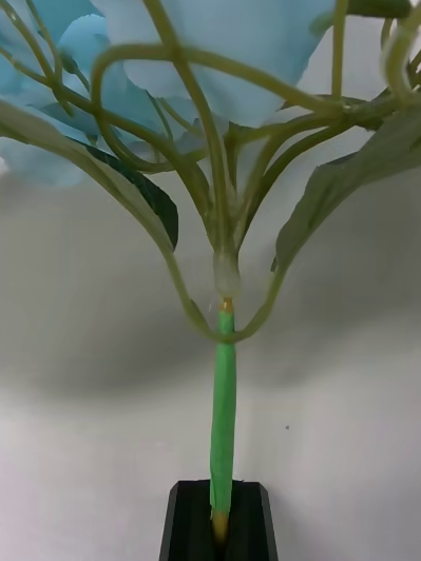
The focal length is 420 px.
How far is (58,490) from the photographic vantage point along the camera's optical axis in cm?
10.9

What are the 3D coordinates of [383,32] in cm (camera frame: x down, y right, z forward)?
(-7.6, 5.3, 12.4)

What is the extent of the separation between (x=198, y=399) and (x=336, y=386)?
0.037 m

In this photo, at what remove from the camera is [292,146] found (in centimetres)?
12.3

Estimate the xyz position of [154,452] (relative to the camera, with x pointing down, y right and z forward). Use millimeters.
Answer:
(46, -15, 109)

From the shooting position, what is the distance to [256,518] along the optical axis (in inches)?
3.29

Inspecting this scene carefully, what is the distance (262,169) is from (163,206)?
0.031m

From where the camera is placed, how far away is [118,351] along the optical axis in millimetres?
116

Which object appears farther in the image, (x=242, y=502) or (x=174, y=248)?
(x=174, y=248)

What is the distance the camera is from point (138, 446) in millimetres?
110

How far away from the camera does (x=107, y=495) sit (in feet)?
0.355

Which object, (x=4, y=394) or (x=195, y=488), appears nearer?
(x=195, y=488)

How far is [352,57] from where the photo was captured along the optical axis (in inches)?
5.11

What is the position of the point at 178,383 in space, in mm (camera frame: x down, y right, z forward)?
(28, -9, 113)

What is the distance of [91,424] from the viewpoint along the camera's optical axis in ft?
0.368

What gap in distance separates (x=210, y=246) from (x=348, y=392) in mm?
56

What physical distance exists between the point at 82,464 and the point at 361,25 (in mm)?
154

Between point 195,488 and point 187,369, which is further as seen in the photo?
point 187,369

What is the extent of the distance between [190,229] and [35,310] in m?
0.050

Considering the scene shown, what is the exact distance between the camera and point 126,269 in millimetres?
120

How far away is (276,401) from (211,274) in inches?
1.55
